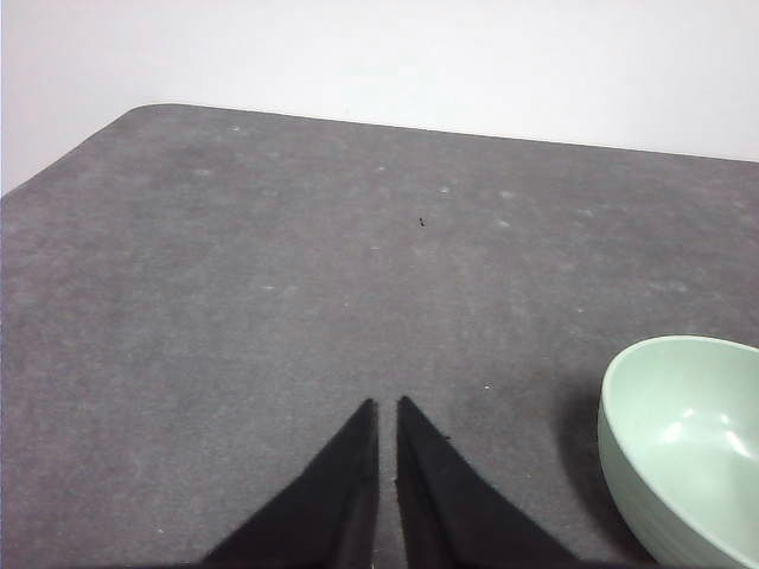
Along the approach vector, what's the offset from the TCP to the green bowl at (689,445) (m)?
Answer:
0.13 m more.
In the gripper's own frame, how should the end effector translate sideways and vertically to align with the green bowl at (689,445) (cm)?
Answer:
To line the gripper up with the green bowl at (689,445) in its own frame, it should move 16 cm to the right and 11 cm down.
